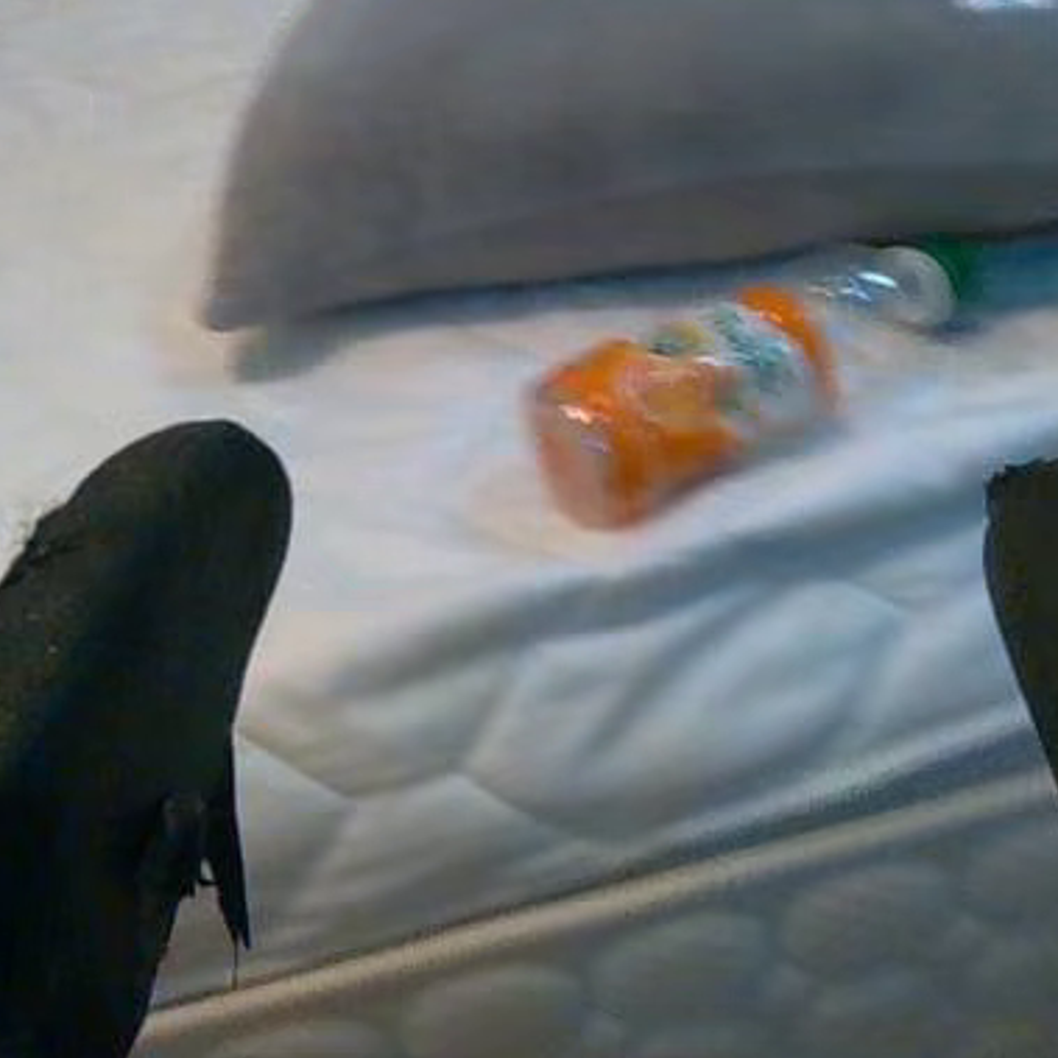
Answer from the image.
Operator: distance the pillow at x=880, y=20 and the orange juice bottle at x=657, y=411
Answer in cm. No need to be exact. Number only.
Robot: 16
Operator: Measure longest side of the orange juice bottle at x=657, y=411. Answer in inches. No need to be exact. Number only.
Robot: 4
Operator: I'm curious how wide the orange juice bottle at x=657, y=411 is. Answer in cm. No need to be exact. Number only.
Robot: 5
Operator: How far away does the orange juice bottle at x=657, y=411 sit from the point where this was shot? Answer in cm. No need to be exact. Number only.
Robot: 36
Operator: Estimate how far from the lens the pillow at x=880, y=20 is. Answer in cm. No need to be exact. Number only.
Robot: 39
